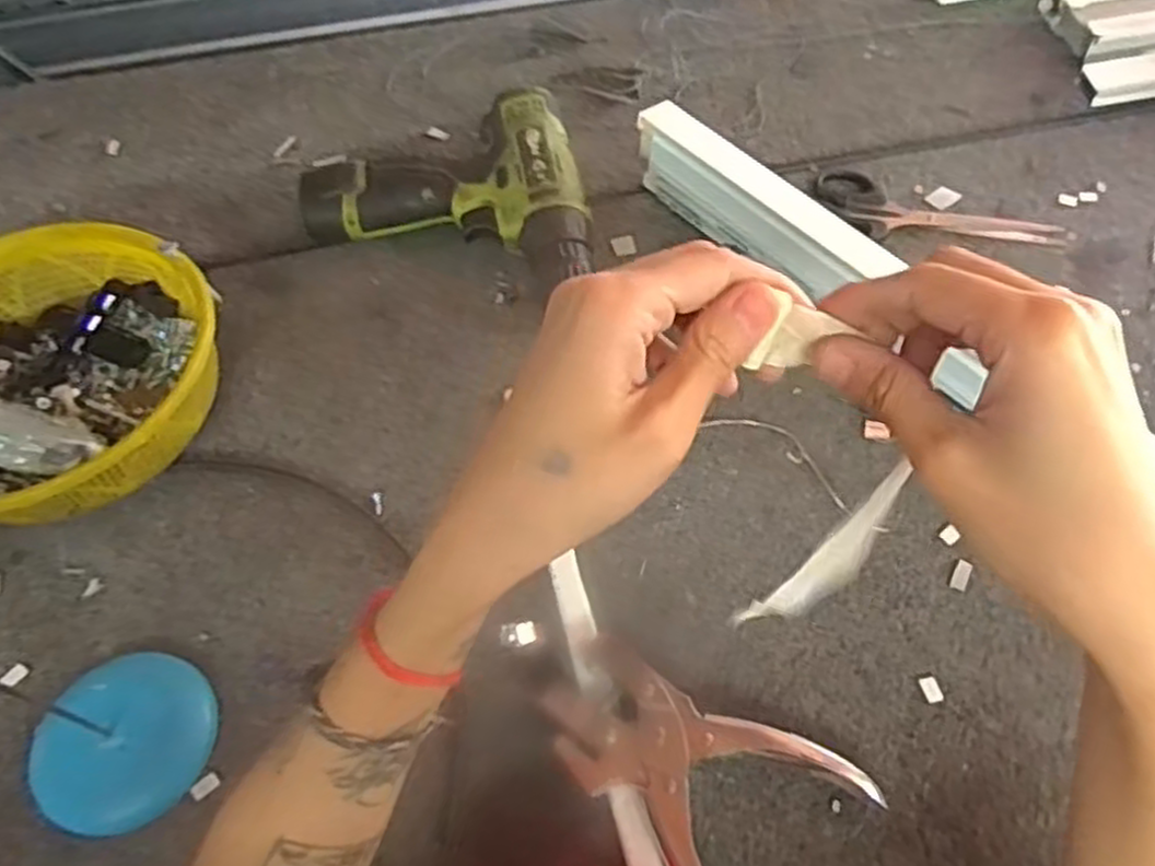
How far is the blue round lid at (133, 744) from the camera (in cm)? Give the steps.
Opposite edges: (28, 745), (215, 744)
True size across the line of sight: about 9.1 cm
Size in pixels = sqrt((215 - 28)^2 + (745 - 744)^2) = 187 px
Focal length: about 830 px
Depth = focal length * true size / size in pixels = 830 * 9.1 / 187 = 40.4 cm
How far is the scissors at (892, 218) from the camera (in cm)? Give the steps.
Opposite edges: (814, 177), (1066, 246)
True size across the line of sight: about 18.3 cm
Size in pixels = sqrt((1066 - 814)^2 + (246 - 177)^2) = 261 px
Depth = focal length * true size / size in pixels = 830 * 18.3 / 261 = 58.2 cm
